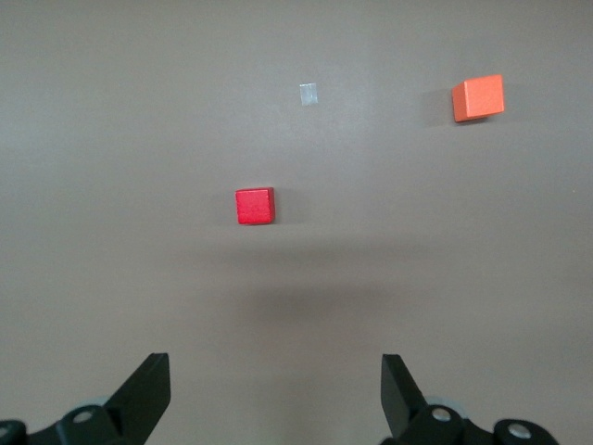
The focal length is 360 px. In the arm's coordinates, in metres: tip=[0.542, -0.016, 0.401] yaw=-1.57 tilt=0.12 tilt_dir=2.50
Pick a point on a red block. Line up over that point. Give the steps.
Red block: pixel (256, 209)
Spot straight below the gripper: (311, 218)
Offset right in the picture ~ -0.078 m
Offset up in the picture ~ 0.022 m
Picture right, in the arm's axes = (cos(yaw), sin(yaw)) = (cos(-1.57), sin(-1.57)) = (0.001, -1.000)
Picture up, in the arm's axes = (-sin(yaw), cos(yaw)) = (1.000, 0.001)
Move = offset right * picture right + offset up * picture up = -0.078 * (0.001, -1.000) + 0.022 * (1.000, 0.001) = (0.022, 0.078) m
New position = tip + move = (0.542, -0.016) + (0.022, 0.078) = (0.564, 0.062) m
Length of the move = sqrt(0.022**2 + 0.078**2) = 0.081 m
Lined up before moving (within 0.02 m)? 0.081 >= 0.02, so no
